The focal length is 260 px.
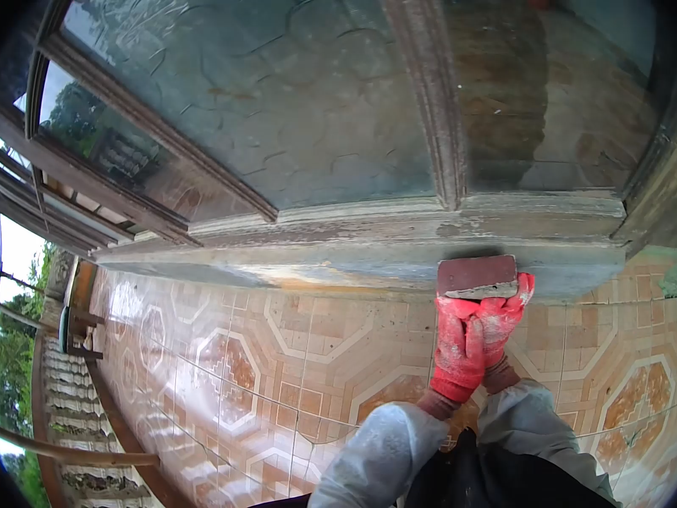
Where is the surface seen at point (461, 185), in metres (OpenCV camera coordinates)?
(0.109, -0.061, 0.206)

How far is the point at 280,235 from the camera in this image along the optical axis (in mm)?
361

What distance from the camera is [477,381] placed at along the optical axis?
284 millimetres

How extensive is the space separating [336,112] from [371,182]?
0.296ft

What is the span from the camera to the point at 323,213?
29.0cm

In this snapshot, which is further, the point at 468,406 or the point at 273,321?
the point at 273,321

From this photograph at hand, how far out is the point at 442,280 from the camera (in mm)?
293

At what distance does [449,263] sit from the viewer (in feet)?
0.959

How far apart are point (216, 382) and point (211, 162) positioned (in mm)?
758

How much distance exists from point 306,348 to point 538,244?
55.1 cm

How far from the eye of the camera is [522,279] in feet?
0.815

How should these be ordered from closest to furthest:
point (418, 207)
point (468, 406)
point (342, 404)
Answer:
1. point (418, 207)
2. point (468, 406)
3. point (342, 404)

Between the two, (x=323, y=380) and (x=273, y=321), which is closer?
(x=323, y=380)

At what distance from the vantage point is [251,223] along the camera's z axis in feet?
1.123

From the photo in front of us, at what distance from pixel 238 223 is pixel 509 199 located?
1.104ft

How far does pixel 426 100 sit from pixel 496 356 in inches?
13.77

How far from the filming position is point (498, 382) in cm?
29.8

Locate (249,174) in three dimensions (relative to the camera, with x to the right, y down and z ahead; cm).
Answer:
(-9.4, -8.4, 25.5)

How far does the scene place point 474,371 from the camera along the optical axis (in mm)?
279

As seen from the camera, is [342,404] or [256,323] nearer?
[342,404]

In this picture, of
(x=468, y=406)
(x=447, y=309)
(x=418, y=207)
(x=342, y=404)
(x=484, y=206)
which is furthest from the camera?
(x=342, y=404)

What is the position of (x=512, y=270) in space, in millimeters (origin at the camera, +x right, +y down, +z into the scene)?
(199, 17, 249)

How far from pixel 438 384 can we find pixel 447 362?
0.036 m
